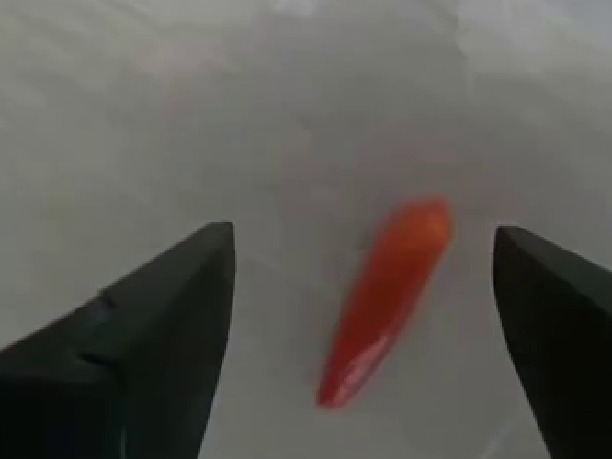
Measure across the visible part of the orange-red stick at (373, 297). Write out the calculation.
Physical size ~ 1.4 cm
Endpoints: (353, 287), (409, 316)
Apparent size = sqrt((409 - 353)**2 + (316 - 287)**2) = 63 px
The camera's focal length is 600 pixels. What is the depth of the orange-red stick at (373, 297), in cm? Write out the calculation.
Distance = focal length * physical size / apparent size = 600 * 1.4 / 63 = 13.3 cm
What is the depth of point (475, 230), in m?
0.135
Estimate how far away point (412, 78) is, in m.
0.130
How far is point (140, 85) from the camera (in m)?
0.137
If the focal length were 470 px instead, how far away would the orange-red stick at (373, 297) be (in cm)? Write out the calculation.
Distance = focal length * physical size / apparent size = 470 * 1.4 / 63 = 10.4 cm
